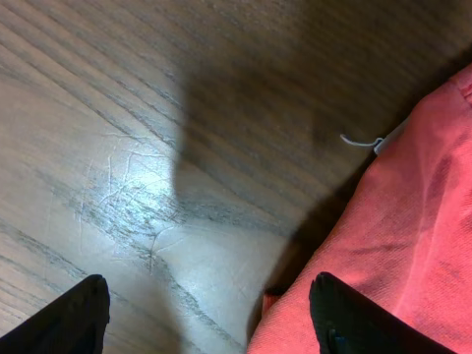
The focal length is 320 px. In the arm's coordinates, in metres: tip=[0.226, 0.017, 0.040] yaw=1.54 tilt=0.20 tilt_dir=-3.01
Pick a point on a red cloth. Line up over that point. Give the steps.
Red cloth: pixel (422, 246)
Going straight down, the gripper lands at: (211, 222)
Error right in the image ~ 0.089 m
Error up in the image ~ -0.004 m
Image right, in the arm's axes = (cos(yaw), sin(yaw)) = (cos(1.54), sin(1.54)) = (0.031, 1.000)
Image up, in the arm's axes = (-sin(yaw), cos(yaw)) = (-1.000, 0.031)
Move = error right * image right + error up * image up = 0.089 * (0.031, 1.000) + (-0.004) * (-1.000, 0.031) = (0.007, 0.089) m
Target = tip + move = (0.226, 0.017) + (0.007, 0.089) = (0.233, 0.106) m
Distance to move = sqrt(0.007**2 + 0.089**2) = 0.089 m
Lined up to begin with (within 0.02 m)? 0.089 >= 0.02, so no
